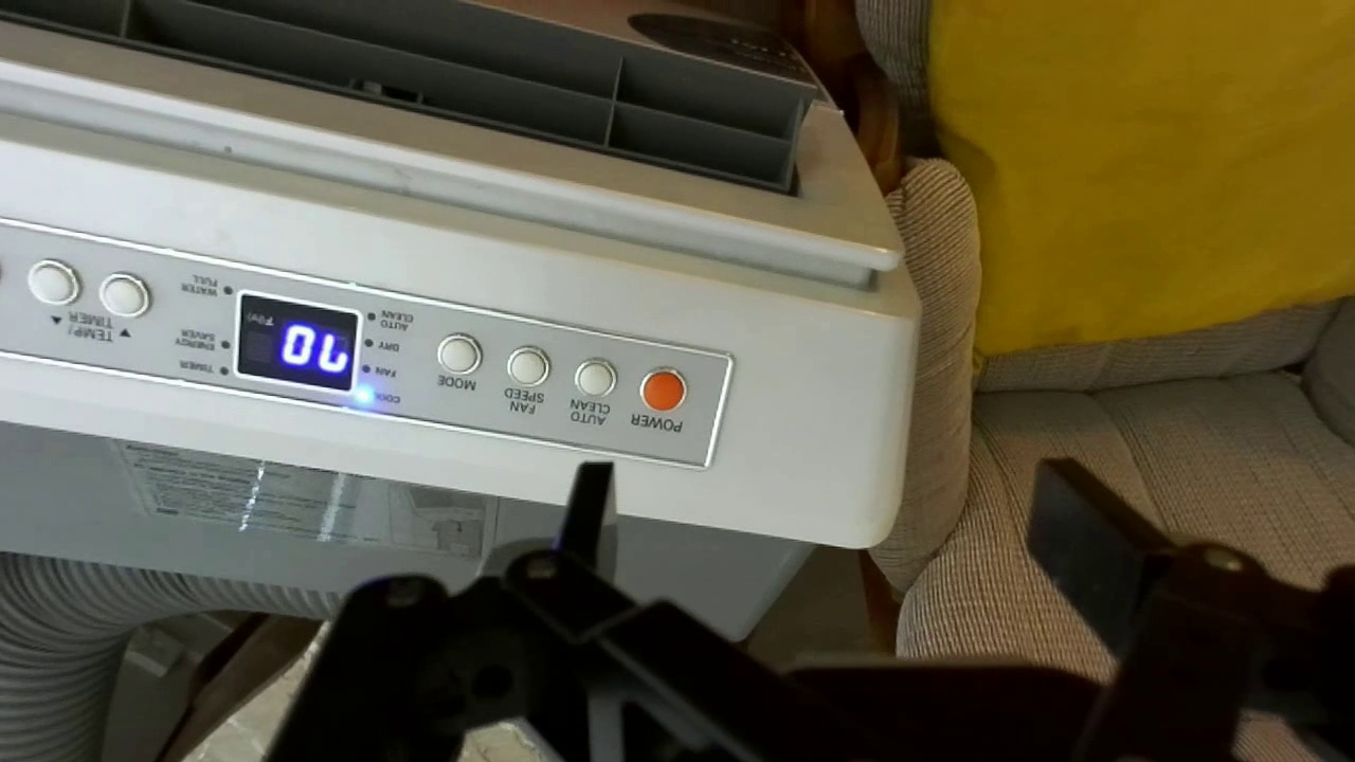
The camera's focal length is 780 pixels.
1. If the display were pushed directly away from the centre of the photo, which way would it move in the image, right or left?
left
2. Would a gripper moving from the round orange button located at (x=665, y=387) to the display need to go leftward in the frame?
yes
